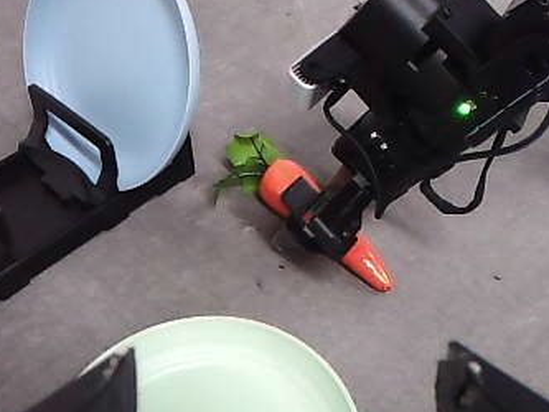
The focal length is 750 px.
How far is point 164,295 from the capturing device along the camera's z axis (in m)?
0.571

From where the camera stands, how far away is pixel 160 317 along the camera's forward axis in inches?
21.94

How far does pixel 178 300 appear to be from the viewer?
56.8 cm

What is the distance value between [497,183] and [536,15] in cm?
25.8

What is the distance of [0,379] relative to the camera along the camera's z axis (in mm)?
522

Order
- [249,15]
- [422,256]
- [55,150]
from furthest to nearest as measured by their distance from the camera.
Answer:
[249,15]
[55,150]
[422,256]

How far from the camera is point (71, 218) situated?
61.6 centimetres

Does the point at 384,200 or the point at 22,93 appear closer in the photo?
the point at 384,200

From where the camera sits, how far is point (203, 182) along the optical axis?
0.655 metres

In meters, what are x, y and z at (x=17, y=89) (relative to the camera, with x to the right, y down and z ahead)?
(-0.252, -0.114, 0.744)

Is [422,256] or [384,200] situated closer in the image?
[384,200]

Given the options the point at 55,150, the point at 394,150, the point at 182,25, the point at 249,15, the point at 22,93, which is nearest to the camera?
the point at 394,150

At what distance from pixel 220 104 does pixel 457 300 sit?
0.303m

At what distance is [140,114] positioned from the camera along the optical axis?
2.002ft

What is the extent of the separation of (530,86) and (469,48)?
4.2 cm

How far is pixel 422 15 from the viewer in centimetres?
42.5

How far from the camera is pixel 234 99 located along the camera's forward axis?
0.731 metres

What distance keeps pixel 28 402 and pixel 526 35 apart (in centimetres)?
39.4

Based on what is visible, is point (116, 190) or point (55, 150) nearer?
point (116, 190)

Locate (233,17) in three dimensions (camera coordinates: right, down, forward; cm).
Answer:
(-4.5, -20.7, 82.6)

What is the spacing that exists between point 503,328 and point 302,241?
0.164 metres

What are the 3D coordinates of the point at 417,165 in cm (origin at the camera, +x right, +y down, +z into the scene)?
(9.4, -2.7, 49.1)

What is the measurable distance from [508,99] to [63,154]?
37.9cm
